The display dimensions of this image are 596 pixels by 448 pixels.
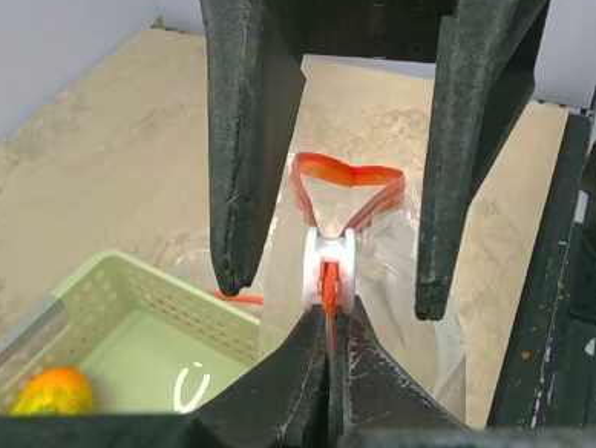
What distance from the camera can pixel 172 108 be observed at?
85.6 cm

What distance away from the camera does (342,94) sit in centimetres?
83.8

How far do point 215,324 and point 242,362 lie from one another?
50 millimetres

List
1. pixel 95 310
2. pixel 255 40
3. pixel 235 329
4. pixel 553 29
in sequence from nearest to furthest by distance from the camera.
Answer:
pixel 255 40, pixel 235 329, pixel 95 310, pixel 553 29

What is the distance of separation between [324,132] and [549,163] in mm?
289

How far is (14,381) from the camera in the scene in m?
0.52

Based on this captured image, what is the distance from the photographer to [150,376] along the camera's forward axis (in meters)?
0.56

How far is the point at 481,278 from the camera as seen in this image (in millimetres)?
597

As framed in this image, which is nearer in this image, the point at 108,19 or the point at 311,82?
the point at 311,82

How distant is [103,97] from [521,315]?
654mm

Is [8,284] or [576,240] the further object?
[8,284]

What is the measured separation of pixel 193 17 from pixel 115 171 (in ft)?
1.27

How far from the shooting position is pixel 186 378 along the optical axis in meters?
0.56

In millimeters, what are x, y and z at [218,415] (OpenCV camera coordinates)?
(-10, 24, 79)

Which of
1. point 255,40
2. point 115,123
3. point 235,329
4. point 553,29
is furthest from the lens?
point 115,123

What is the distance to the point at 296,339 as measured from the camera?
11.1cm

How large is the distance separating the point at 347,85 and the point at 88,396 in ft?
1.76

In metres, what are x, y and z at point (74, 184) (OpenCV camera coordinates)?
(-0.271, -0.048, 0.763)

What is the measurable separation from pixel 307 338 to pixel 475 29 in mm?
62

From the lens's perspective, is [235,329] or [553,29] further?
[553,29]

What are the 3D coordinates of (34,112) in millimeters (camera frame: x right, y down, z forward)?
(-369, -157, 882)

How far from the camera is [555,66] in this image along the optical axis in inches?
30.83

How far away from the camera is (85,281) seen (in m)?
0.55
